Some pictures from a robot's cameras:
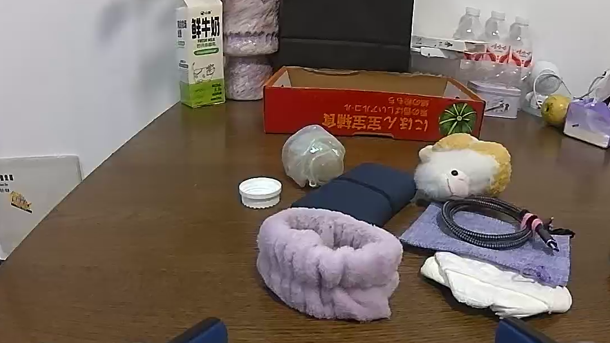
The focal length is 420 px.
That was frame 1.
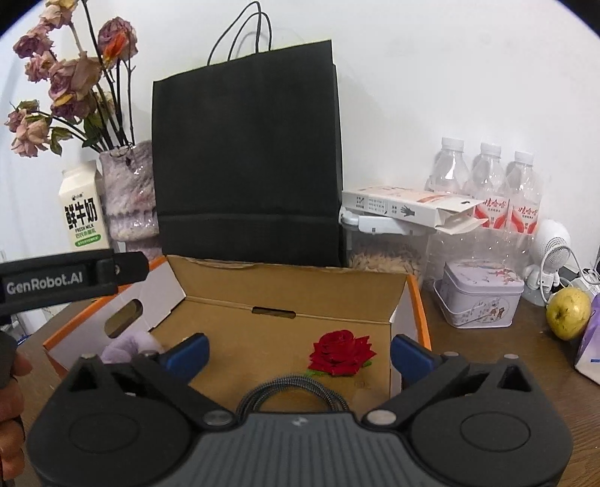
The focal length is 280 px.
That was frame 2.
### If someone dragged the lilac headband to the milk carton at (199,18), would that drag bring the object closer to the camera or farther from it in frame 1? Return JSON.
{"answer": "farther"}

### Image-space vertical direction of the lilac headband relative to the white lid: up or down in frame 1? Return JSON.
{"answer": "down"}

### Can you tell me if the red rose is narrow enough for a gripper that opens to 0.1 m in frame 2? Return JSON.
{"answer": true}

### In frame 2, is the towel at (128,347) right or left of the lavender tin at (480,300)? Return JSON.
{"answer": "left"}

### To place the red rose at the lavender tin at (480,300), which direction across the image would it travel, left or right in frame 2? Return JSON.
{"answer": "right"}

